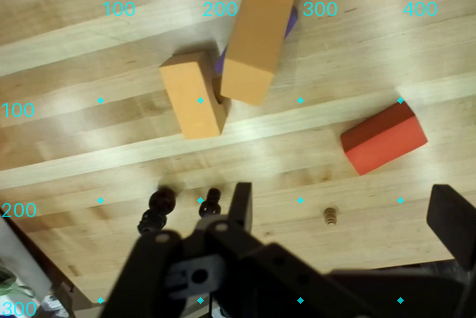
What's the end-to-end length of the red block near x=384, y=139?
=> About 75 millimetres
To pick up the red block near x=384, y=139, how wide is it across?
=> About 51 millimetres
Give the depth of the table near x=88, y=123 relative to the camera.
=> About 364 millimetres
